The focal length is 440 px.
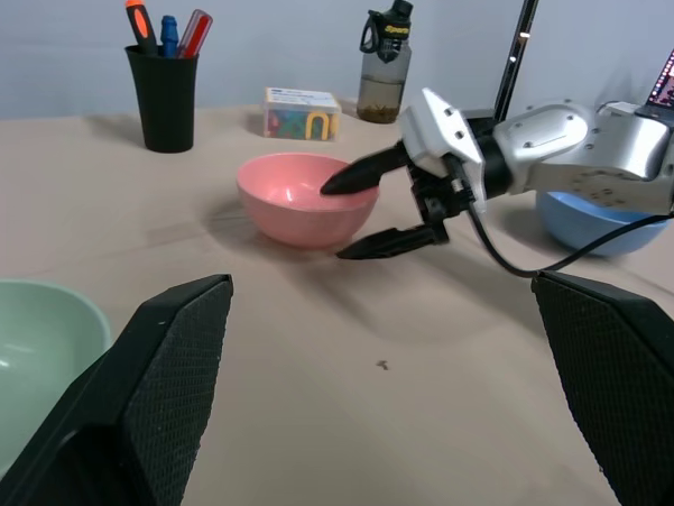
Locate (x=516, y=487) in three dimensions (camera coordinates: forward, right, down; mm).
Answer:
(230, 94, 123)

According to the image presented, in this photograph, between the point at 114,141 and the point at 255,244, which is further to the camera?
the point at 114,141

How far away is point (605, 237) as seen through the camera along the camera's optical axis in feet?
1.31

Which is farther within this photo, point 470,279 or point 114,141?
point 114,141

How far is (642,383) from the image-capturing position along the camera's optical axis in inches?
2.61

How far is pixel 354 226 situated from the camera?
0.38m

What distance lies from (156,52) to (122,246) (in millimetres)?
296

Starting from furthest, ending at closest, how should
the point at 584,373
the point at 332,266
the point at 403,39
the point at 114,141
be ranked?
the point at 403,39, the point at 114,141, the point at 332,266, the point at 584,373

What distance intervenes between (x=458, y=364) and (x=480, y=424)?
48 millimetres

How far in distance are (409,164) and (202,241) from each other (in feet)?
0.65

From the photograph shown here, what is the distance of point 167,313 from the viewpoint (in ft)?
0.24

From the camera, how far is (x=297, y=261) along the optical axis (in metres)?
0.39

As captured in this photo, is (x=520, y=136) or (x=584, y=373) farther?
(x=520, y=136)

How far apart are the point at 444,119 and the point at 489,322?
15.9 centimetres

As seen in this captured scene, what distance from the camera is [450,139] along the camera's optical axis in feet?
0.91

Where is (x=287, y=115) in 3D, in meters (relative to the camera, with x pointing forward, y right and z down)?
(0.662, -0.073, -0.206)

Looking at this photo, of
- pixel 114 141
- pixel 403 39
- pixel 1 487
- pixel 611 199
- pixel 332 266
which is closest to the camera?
pixel 1 487

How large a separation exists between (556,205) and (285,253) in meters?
0.27

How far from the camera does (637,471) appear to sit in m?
0.07

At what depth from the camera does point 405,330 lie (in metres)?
0.32

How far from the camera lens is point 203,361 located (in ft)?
0.27

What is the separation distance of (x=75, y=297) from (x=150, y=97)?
1.230ft

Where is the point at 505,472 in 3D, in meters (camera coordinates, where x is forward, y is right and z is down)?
(0.236, 0.091, 0.119)
